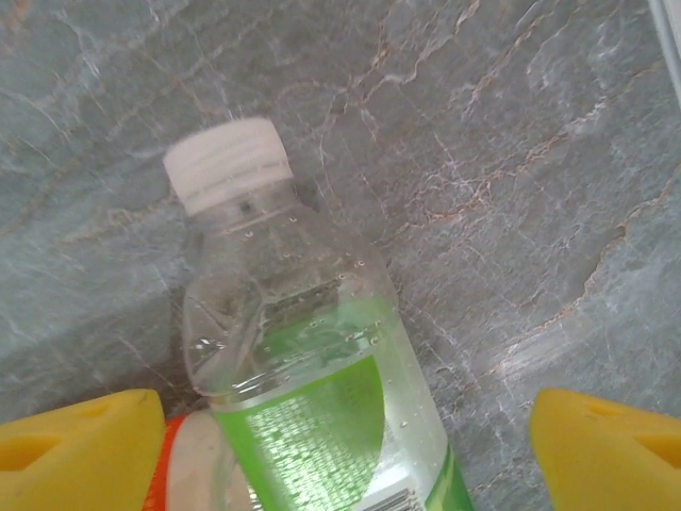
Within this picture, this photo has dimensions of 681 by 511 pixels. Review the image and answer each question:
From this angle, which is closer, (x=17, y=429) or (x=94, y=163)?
(x=17, y=429)

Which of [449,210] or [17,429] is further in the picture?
[449,210]

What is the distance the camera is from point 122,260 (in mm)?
141

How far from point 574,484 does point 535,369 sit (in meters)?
0.10

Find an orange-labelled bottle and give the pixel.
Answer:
[181, 468]

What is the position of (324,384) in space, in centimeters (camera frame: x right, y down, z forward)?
(-0.5, 3.1, 9.6)

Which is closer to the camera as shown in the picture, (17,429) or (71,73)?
(17,429)

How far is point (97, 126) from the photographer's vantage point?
136 mm

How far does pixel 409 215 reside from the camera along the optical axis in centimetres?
15.6

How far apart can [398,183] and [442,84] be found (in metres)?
0.04

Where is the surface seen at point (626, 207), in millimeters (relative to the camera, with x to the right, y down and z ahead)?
(116, -19, 171)

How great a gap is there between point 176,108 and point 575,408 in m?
0.14

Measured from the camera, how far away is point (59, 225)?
137 millimetres

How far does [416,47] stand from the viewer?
0.495ft

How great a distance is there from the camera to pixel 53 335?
0.14 m

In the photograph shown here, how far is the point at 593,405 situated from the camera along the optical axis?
0.08 meters

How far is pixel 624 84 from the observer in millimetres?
166

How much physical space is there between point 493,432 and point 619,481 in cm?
11.4
